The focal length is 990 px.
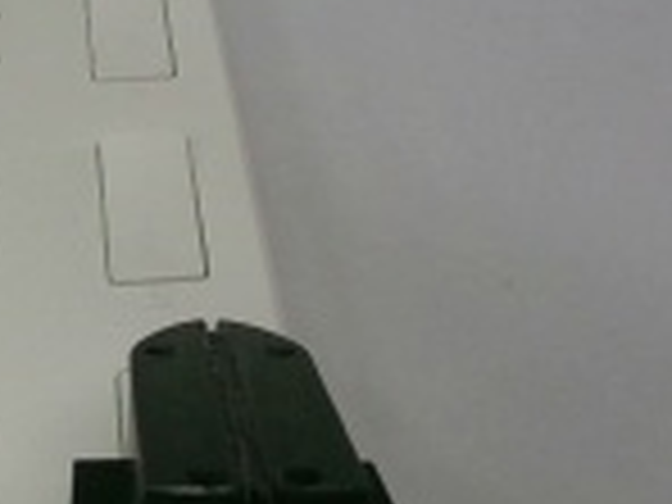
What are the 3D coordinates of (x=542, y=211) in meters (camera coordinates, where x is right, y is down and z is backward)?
(0.035, -0.007, -0.186)

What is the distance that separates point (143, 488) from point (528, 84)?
0.155 metres

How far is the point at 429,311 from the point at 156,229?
51 mm

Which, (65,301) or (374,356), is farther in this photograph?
(374,356)

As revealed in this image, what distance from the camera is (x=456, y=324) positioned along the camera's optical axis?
0.545 ft

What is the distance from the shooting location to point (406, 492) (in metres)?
0.143

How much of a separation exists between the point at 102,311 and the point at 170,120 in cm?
4.0

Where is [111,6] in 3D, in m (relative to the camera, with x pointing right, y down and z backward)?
(-0.040, -0.043, -0.173)

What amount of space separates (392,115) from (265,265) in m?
0.072

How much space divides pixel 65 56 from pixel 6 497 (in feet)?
0.273

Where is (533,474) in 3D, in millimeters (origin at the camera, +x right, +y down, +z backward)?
(28, 32, -149)

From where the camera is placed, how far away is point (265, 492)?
75 mm

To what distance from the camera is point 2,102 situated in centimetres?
15.3

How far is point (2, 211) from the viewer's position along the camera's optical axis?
0.138 m

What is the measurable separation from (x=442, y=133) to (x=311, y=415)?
11.9 centimetres

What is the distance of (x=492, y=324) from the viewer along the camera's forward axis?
0.548 ft

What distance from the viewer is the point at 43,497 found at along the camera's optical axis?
0.108 meters

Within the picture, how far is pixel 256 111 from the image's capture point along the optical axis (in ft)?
0.647

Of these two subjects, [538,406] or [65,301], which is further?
[538,406]

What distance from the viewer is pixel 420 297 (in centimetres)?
16.9
